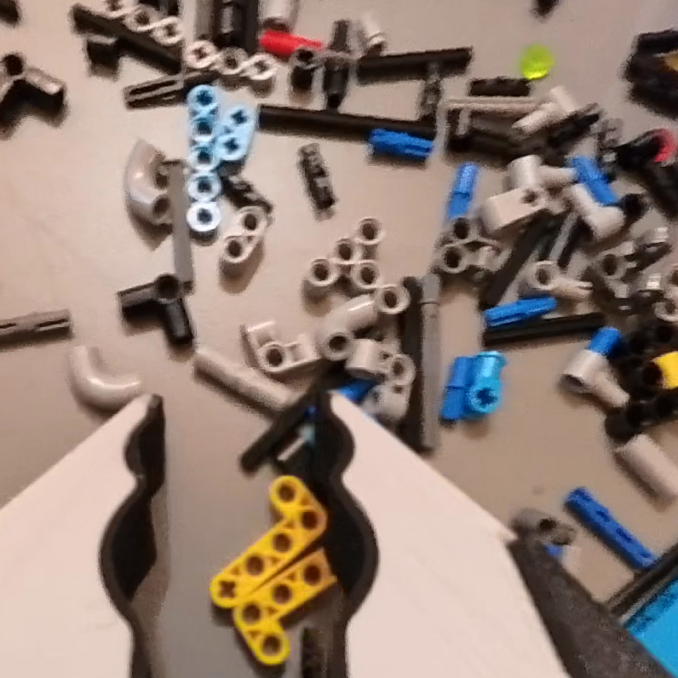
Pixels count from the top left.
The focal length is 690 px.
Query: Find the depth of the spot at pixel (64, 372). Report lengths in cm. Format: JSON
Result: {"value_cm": 15.9}
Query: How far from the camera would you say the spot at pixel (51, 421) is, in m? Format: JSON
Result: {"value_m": 0.154}
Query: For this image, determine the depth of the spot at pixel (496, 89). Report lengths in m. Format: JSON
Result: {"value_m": 0.202}
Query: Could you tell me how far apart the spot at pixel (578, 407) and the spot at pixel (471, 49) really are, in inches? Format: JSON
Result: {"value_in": 3.9}
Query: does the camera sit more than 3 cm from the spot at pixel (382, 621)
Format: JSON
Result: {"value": true}
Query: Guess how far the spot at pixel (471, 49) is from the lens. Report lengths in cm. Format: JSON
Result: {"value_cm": 20.4}
